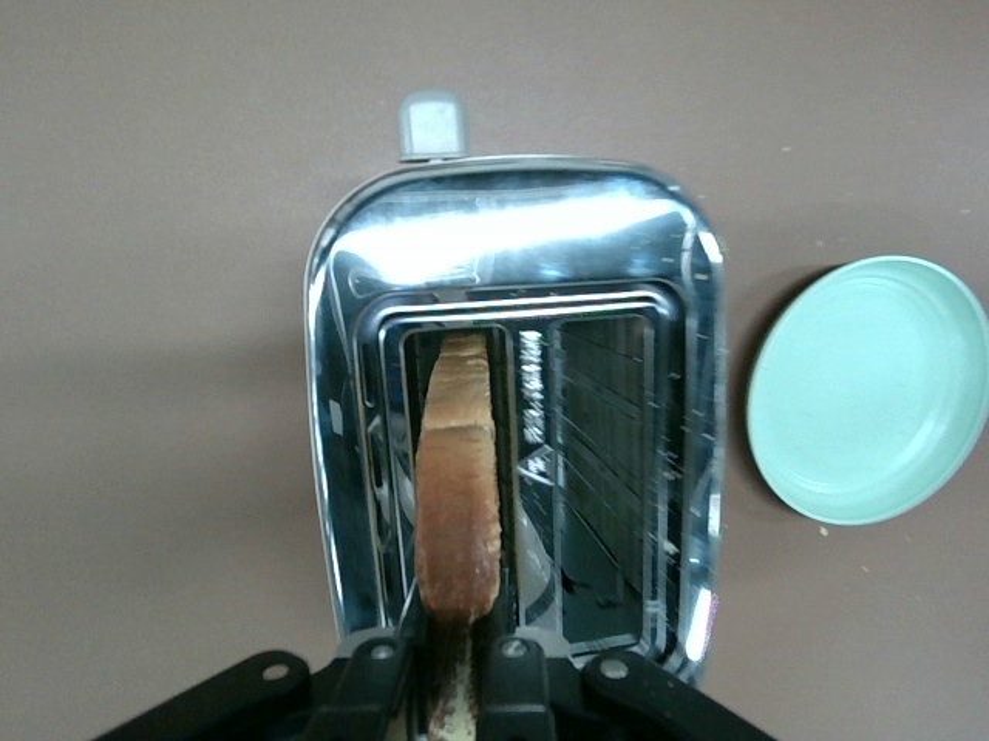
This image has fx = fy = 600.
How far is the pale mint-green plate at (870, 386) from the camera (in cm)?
45.6
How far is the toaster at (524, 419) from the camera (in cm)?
22.4
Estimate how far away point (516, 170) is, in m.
0.199
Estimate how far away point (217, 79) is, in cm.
33.5
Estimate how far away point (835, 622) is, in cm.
49.6
